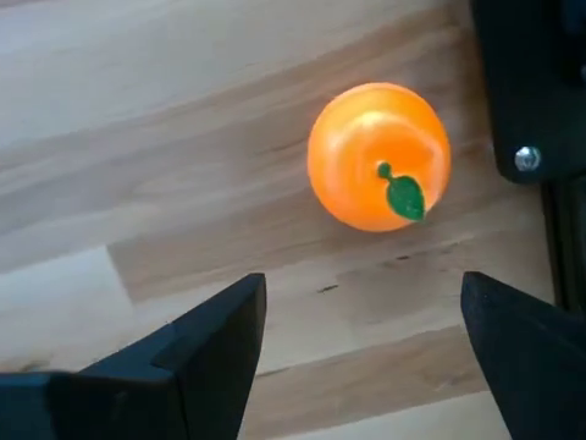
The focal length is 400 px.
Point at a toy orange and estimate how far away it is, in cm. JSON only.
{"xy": [379, 150], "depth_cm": 13.4}
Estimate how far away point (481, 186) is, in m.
0.17
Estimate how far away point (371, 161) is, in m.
0.14
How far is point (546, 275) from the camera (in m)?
0.19
